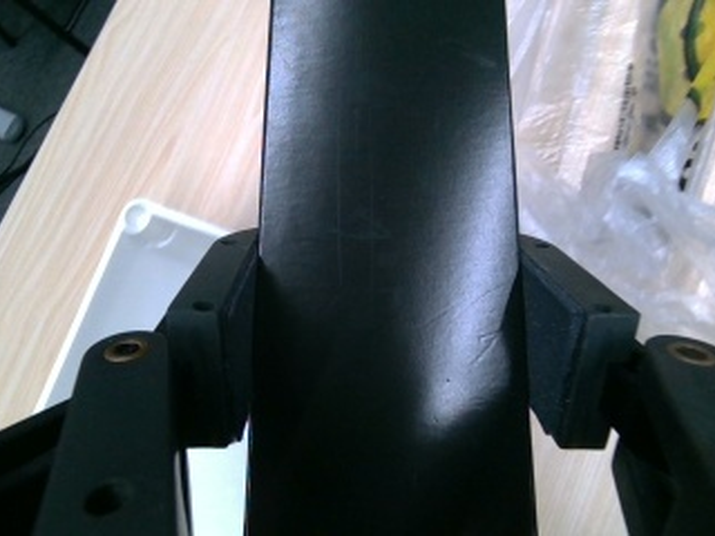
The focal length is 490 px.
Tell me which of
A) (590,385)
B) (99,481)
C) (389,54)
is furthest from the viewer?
(389,54)

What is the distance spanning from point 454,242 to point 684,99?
285 millimetres

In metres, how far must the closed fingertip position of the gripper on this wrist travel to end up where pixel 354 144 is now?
0.03

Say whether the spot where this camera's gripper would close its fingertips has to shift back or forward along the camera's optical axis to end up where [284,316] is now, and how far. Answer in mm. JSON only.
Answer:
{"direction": "back", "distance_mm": 18}

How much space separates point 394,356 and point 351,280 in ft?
0.05

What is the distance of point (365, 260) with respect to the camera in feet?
0.31

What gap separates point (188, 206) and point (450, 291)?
0.30 meters

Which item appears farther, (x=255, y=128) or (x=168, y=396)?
(x=255, y=128)

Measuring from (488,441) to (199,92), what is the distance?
0.36m

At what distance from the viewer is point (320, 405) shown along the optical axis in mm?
90

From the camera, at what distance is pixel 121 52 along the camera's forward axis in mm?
393

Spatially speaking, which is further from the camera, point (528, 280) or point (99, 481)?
point (528, 280)

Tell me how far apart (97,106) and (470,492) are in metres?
0.42

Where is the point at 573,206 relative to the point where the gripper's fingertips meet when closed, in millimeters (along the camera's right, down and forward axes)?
(125, -40, 189)

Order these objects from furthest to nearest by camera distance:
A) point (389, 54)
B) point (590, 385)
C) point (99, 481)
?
1. point (389, 54)
2. point (590, 385)
3. point (99, 481)

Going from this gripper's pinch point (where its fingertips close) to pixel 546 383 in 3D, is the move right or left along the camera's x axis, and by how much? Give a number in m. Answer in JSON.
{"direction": "right", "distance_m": 0.026}

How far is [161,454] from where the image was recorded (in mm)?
54

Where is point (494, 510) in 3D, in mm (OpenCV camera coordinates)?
(25, 43, 87)

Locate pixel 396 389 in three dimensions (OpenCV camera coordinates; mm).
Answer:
(7, 23, 91)

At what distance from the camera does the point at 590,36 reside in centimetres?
32.3

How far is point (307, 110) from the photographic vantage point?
0.10 meters

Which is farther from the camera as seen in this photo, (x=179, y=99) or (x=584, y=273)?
(x=179, y=99)

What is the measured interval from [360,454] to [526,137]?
0.908ft

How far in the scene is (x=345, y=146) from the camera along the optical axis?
0.326ft

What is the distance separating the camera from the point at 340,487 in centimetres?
8.8

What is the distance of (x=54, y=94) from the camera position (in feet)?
3.96

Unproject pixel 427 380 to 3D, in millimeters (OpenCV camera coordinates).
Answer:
(13, 21, 91)
